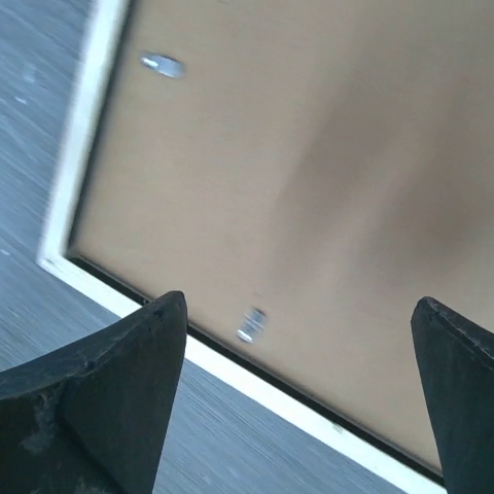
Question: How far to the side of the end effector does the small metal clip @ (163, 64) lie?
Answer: Approximately 6.9 centimeters left.

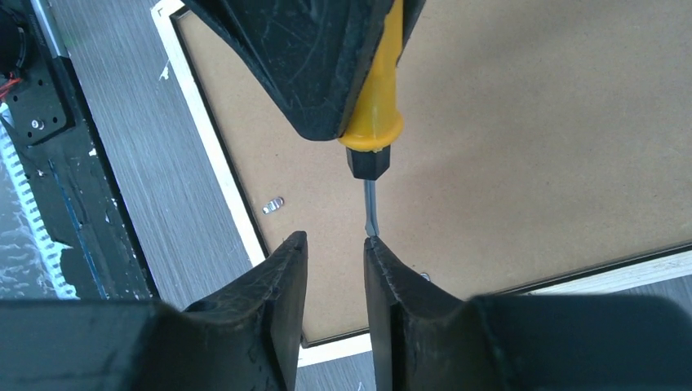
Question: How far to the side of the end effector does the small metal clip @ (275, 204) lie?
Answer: Approximately 5.3 centimeters left.

